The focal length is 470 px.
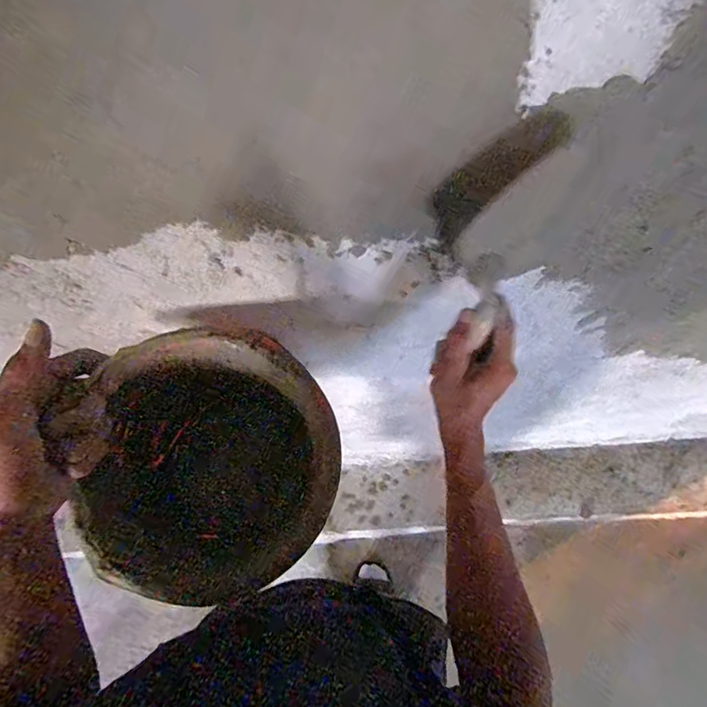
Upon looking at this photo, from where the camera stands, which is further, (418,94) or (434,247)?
(434,247)

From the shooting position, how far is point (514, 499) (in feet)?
4.391

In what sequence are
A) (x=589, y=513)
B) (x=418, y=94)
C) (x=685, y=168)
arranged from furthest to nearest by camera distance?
(x=589, y=513) → (x=685, y=168) → (x=418, y=94)

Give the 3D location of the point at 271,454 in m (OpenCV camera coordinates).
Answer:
(-0.091, 0.112, 0.524)

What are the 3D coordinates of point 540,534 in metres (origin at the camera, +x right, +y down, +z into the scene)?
(0.545, 0.526, 1.374)

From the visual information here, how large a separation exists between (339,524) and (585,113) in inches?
47.31

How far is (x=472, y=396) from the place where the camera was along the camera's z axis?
18.21 inches

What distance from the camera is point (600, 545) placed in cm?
138.7

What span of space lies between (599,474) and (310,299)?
46.03 inches

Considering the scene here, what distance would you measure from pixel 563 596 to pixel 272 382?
129.5 centimetres

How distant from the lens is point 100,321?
575 mm

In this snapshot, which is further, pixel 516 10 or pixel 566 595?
pixel 566 595

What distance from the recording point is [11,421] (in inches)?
11.17

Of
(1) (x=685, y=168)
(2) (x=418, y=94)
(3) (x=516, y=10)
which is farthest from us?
(1) (x=685, y=168)

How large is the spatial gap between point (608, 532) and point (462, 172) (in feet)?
4.526

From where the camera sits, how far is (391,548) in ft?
4.476

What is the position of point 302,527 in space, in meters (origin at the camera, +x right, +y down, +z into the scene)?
(-0.054, 0.182, 0.493)

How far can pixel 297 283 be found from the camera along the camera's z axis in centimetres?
53.7

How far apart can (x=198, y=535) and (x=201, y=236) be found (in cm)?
30.2

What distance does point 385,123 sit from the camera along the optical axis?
34.3 centimetres

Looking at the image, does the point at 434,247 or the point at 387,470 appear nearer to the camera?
the point at 434,247

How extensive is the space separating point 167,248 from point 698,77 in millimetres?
453

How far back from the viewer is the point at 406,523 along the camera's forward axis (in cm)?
135.0
